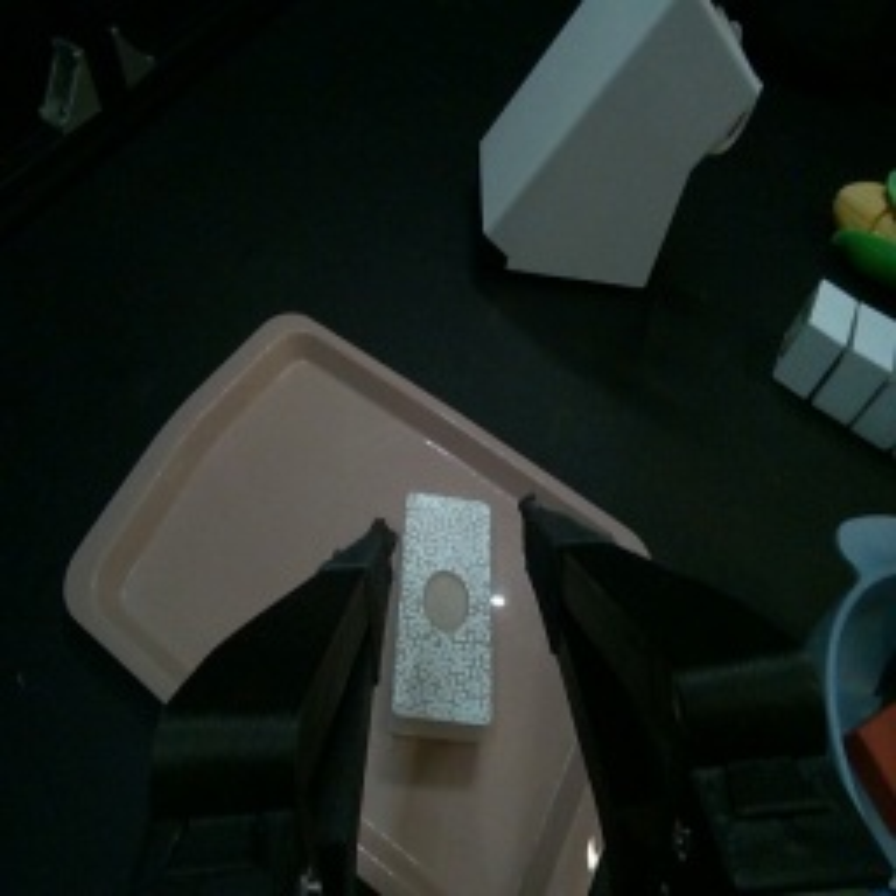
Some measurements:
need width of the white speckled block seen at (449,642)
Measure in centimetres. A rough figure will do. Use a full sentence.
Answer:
The white speckled block seen at (449,642) has a width of 4 cm.
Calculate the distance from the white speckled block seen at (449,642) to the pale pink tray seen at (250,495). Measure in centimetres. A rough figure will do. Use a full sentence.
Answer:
The pale pink tray seen at (250,495) lies at a distance from the white speckled block seen at (449,642) of about 11 cm.
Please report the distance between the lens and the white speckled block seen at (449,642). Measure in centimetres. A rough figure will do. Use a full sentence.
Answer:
From where the picture was taken, the white speckled block seen at (449,642) is about 20 cm away.
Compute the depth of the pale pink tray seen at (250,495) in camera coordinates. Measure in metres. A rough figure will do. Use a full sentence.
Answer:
The pale pink tray seen at (250,495) lies at roughly 0.25 m from the camera.
